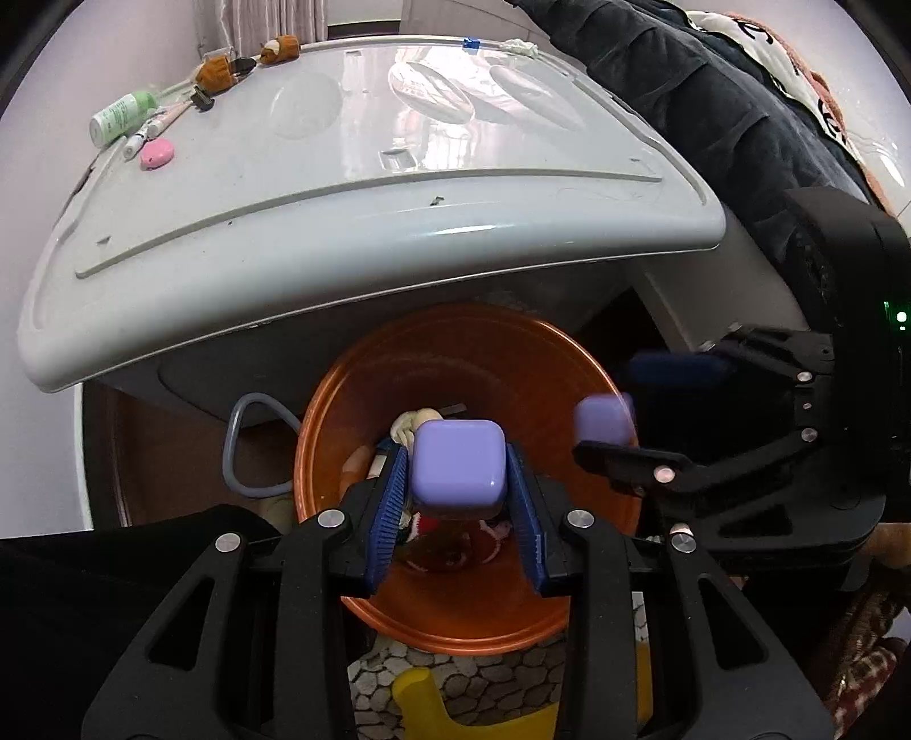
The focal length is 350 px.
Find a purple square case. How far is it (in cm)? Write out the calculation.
Position in the image: (458, 467)
Edge pixels: (458, 419), (458, 519)
Apparent span = 519 - 419 = 100 px
Physical span ≈ 3.4 cm
Distance from the camera = focal length × physical span / apparent span = 350 × 3.4 / 100 = 11.9 cm
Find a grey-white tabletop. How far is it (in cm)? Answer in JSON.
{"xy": [398, 188], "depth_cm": 18.5}
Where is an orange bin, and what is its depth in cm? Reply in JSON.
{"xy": [512, 620], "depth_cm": 20.2}
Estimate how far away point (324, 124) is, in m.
0.21
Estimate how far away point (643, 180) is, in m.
0.25
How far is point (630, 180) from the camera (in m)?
0.24
